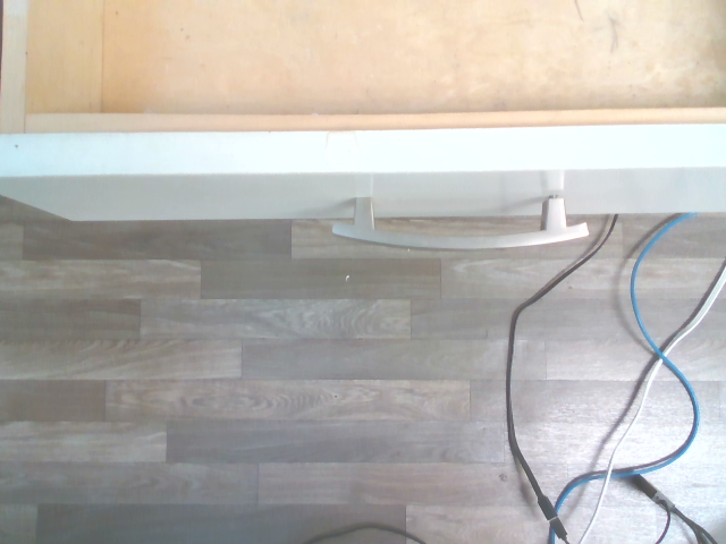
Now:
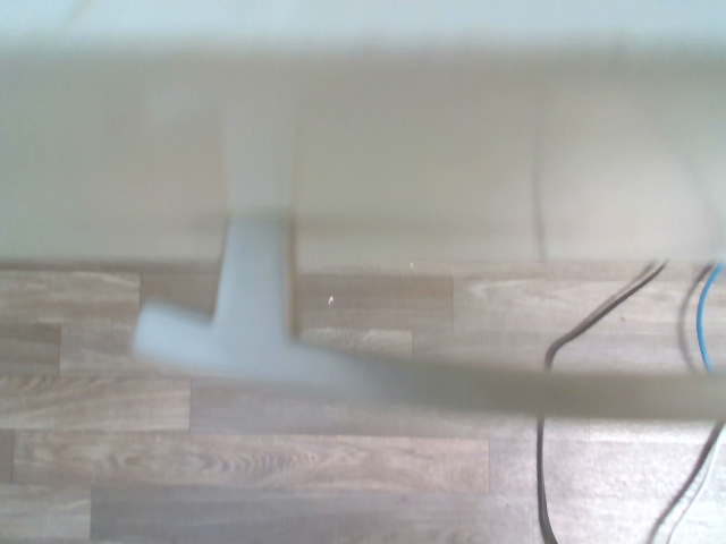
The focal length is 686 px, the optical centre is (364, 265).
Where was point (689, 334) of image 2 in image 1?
[621, 298]
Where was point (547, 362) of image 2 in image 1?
[513, 321]
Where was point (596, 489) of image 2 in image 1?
[551, 415]
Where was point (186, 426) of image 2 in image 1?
[239, 375]
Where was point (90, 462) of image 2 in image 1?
[165, 404]
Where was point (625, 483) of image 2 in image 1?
[574, 410]
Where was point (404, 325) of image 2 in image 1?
[404, 295]
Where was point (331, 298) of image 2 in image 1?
[348, 276]
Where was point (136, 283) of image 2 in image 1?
[198, 268]
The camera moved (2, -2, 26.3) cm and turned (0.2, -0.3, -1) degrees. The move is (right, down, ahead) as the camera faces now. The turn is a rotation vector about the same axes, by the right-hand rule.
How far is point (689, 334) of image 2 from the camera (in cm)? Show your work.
Same point in image 1: (621, 298)
Lens distortion: small
With the camera's turn undone = (621, 298) rotated by (-0.2, 0.3, 1) degrees = (625, 305)
Parallax in x = 625 − 689 = -64 px
Pixels from centre = 625 − 364 = 261 px
Depth = (focal length × move right − pixels from centre × move ahead) ÷ parallax = (686 × 2 − 261 × 26.3) ÷ (-64) = (1372 − 6864.3) ÷ (-64) = -5492.3 ÷ (-64) = 85.8 cm
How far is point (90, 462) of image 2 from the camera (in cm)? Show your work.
Same point in image 1: (165, 404)
Lens distortion: small
With the camera's turn undone = (165, 404) rotated by (-0.2, 0.3, 1) degrees = (166, 403)
Parallax in x = 166 − 90 = 76 px
Pixels from centre = 166 − 364 = -198 px
Depth = (focal length × move right − pixels from centre × move ahead) ÷ parallax = (686 × 2 − (-198) × 26.3) ÷ 76 = (1372 − (-5207.4)) ÷ 76 = 6579.4 ÷ 76 = 86.6 cm
